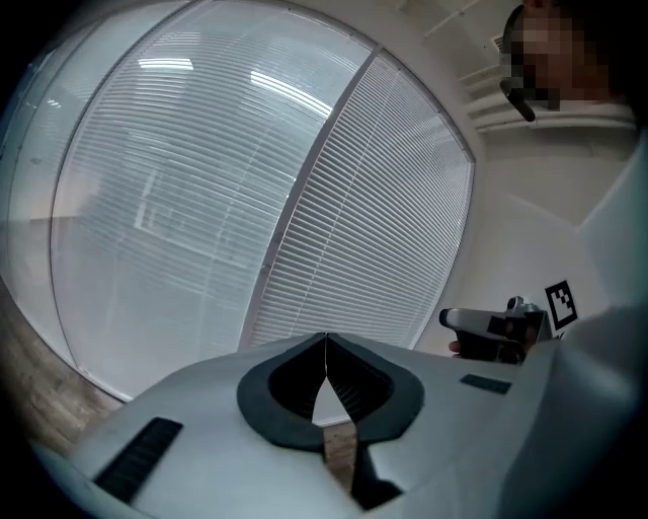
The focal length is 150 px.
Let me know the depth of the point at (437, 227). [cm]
It's 76.4 centimeters away.
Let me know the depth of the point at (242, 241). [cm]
It's 42.6 centimeters away.
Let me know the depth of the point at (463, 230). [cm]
It's 90.5 centimeters away.
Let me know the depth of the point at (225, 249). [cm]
It's 41.2 centimeters away.
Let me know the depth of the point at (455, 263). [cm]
It's 91.4 centimeters away.
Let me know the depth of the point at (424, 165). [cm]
It's 64.1 centimeters away.
